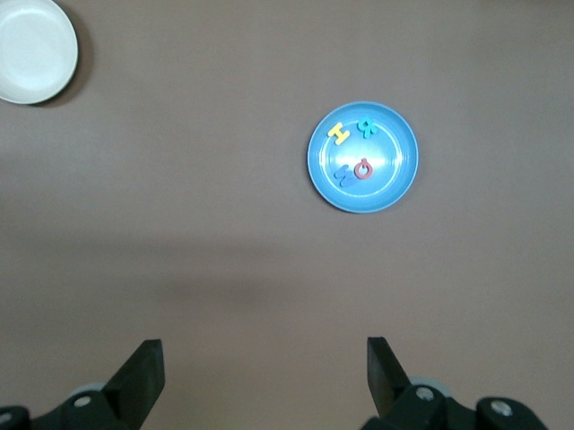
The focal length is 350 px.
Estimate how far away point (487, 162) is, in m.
0.635
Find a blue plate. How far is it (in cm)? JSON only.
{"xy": [363, 151], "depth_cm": 63.4}
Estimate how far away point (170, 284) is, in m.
0.662
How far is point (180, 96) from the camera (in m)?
0.640
